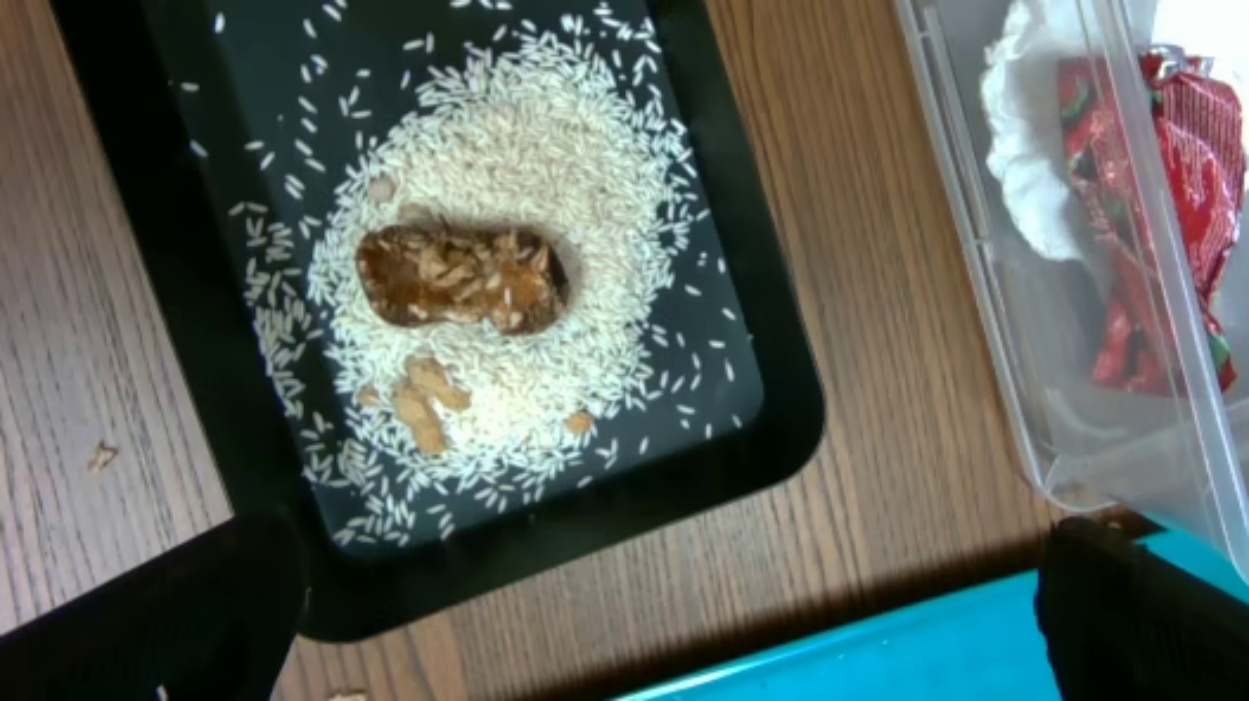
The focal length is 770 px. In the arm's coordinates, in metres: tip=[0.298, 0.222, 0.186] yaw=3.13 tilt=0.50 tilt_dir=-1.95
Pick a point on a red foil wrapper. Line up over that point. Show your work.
Red foil wrapper: at (1198, 110)
Spot straight below the gripper: (569, 372)
Offset right in the image ≈ 0.207 m
Offset up in the image ≈ 0.095 m
Image right, in the arm's axes = (cos(yaw), sin(yaw)) = (cos(3.13), sin(3.13)) = (-1.000, 0.012)
Image up, in the arm's axes = (-sin(yaw), cos(yaw)) = (-0.012, -1.000)
Move = offset right × image right + offset up × image up = 0.207 × (-1.000, 0.012) + 0.095 × (-0.012, -1.000) = (-0.208, -0.093) m
New position = tip + move = (0.298, 0.222) + (-0.208, -0.093) = (0.090, 0.129) m
Distance to move = √((-0.208)² + (-0.093)²) = 0.228 m
Already lined up (within 0.02 m)? 0.228 ≥ 0.02, so no
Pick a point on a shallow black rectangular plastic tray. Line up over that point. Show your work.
Shallow black rectangular plastic tray: at (380, 586)
Spot straight below the gripper: (569, 372)
Offset right in the image ≈ -0.065 m
Offset up in the image ≈ -0.074 m
Image right, in the arm's axes = (cos(yaw), sin(yaw)) = (cos(3.13), sin(3.13)) = (-1.000, 0.012)
Image up, in the arm's axes = (-sin(yaw), cos(yaw)) = (-0.012, -1.000)
Move = offset right × image right + offset up × image up = -0.065 × (-1.000, 0.012) + (-0.074) × (-0.012, -1.000) = (0.066, 0.073) m
New position = tip + move = (0.298, 0.222) + (0.066, 0.073) = (0.364, 0.295) m
Distance to move = √(0.066² + 0.073²) = 0.098 m
Already lined up (within 0.02 m)? 0.098 ≥ 0.02, so no
